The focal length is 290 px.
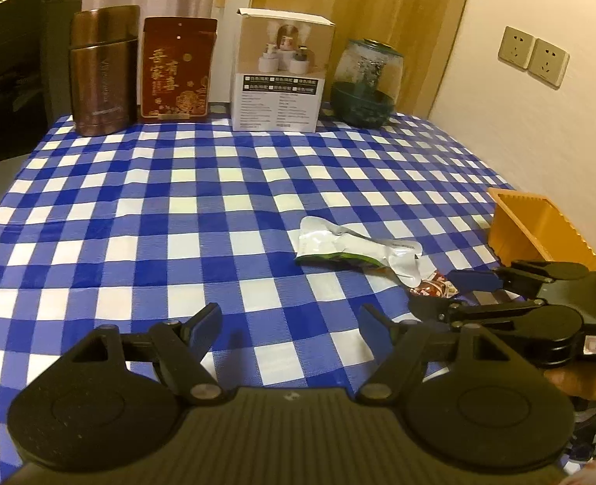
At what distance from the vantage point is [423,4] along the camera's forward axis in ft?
1.45

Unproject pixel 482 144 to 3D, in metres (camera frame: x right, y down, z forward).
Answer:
(0.432, -0.224, 0.548)

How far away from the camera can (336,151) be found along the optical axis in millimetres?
411

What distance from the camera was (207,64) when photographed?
35.0 centimetres

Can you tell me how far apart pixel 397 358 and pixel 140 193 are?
283 millimetres

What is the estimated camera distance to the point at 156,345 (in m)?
0.08

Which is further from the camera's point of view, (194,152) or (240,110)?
(240,110)

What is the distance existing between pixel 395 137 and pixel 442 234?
278 millimetres

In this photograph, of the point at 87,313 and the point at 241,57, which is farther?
the point at 241,57

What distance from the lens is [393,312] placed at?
0.23m

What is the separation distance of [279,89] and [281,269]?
0.928ft

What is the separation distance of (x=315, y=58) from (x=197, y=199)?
266 millimetres

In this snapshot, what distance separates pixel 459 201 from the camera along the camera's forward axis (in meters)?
0.39

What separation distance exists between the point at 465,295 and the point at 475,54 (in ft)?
2.01

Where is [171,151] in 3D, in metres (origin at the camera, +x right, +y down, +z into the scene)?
(-0.162, -0.116, 0.336)

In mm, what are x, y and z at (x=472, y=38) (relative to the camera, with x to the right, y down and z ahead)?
(430, -491, 478)

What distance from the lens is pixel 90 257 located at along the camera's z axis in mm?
197

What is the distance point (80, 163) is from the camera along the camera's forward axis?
28.1cm

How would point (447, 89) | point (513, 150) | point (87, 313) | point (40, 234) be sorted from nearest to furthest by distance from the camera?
1. point (87, 313)
2. point (40, 234)
3. point (513, 150)
4. point (447, 89)

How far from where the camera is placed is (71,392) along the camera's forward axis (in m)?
0.05

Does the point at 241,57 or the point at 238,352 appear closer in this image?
the point at 238,352

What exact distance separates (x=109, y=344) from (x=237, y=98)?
390 millimetres

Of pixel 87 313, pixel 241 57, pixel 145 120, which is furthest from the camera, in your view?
pixel 145 120
